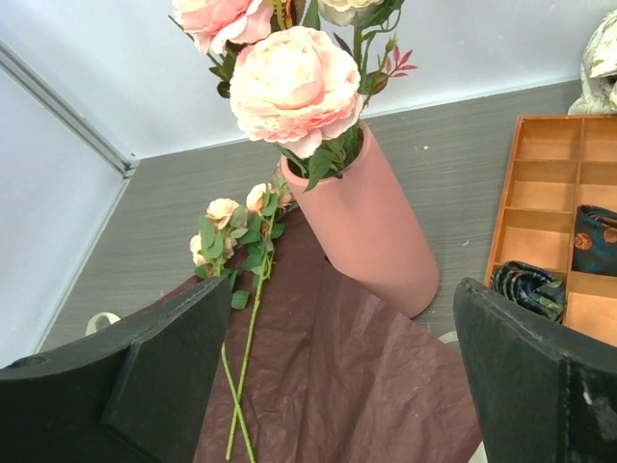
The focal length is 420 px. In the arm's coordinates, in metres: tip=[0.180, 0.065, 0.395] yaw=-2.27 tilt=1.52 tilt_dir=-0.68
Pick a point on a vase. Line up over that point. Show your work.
Vase: pixel (359, 214)
Where the gripper would land: (454, 441)
Offset right in the picture ≈ -0.042 m
Offset up in the picture ≈ 0.173 m
Picture right, in the arm's axes = (cos(yaw), sin(yaw)) = (cos(-2.27), sin(-2.27)) = (-0.644, -0.765)
Picture up, in the arm's axes = (-sin(yaw), cos(yaw)) = (0.765, -0.644)
Move = offset right × picture right + offset up × picture up = -0.042 × (-0.644, -0.765) + 0.173 × (0.765, -0.644) = (0.159, -0.079) m
Target = tip + move = (0.180, 0.065) + (0.159, -0.079) = (0.339, -0.014) m
Distance to move = √(0.159² + (-0.079)²) = 0.178 m
Lined up before the move (within 0.02 m)? 0.178 ≥ 0.02, so no
